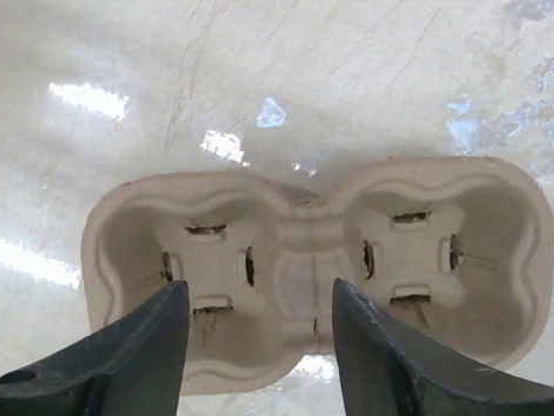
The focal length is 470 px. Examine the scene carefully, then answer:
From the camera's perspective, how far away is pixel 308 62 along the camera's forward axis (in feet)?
0.867

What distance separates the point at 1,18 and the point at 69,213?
113 mm

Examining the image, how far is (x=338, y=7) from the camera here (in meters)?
0.262

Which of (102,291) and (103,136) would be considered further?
(103,136)

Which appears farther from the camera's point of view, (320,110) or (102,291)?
(320,110)

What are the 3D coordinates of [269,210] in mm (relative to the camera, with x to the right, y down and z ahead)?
(-3, 2, 216)

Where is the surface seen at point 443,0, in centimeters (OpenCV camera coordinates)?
(9.1, -11.4, 26.3)

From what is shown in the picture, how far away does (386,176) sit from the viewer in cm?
20.8

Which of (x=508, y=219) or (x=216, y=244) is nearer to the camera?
(x=508, y=219)

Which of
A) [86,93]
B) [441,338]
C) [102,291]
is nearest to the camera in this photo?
[102,291]

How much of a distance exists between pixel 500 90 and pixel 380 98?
6.8 centimetres

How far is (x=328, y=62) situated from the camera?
265mm

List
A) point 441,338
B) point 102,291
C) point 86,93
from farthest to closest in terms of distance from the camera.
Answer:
point 86,93, point 441,338, point 102,291

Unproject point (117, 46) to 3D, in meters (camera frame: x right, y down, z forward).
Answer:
(-0.089, -0.090, 0.260)

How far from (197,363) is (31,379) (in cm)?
15.7

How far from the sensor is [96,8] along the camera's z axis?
0.258m

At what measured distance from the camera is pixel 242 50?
26.2cm

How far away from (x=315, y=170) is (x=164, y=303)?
168mm

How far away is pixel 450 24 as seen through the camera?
264 millimetres

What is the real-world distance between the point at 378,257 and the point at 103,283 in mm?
139

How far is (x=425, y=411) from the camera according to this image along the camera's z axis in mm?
65

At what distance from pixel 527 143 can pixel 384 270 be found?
11.4 centimetres

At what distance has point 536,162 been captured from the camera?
0.899 ft
